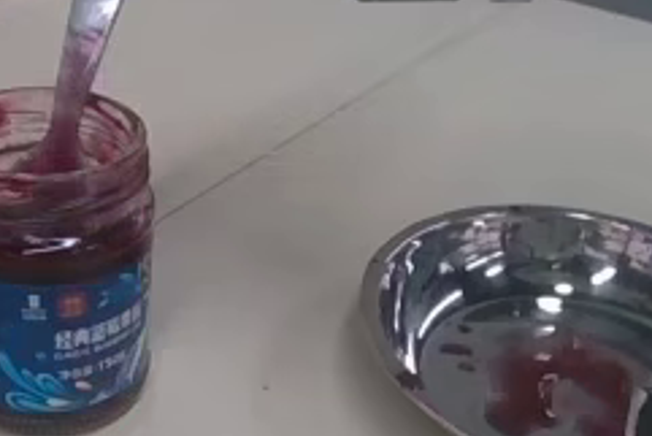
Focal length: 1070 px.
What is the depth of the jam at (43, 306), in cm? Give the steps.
Real span ≈ 9.0 cm
Edge pixels: (43, 90), (43, 431)
Apparent span = 431 - 90 = 341 px
Distance = focal length · real span / apparent span = 1070 · 9.0 / 341 = 28.2 cm
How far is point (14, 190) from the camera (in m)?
0.252
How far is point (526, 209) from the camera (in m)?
0.360
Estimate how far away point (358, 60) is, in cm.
53.1
